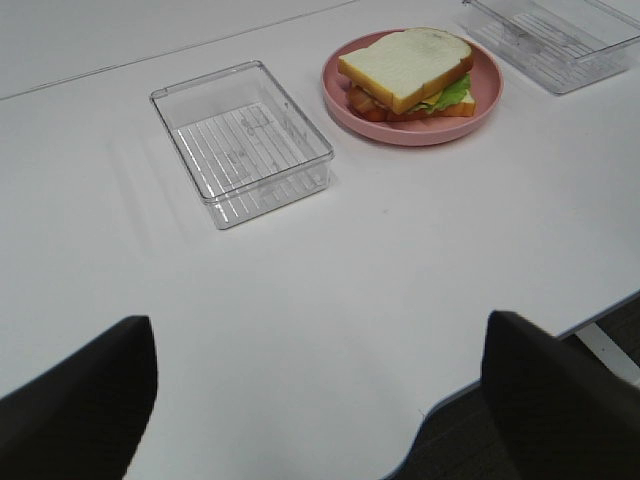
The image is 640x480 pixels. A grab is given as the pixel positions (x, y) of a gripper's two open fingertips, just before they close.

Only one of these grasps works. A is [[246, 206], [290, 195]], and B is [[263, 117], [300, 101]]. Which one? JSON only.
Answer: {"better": "B", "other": "too_narrow"}

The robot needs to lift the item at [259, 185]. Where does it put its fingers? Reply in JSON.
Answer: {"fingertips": [[276, 137], [321, 124]]}

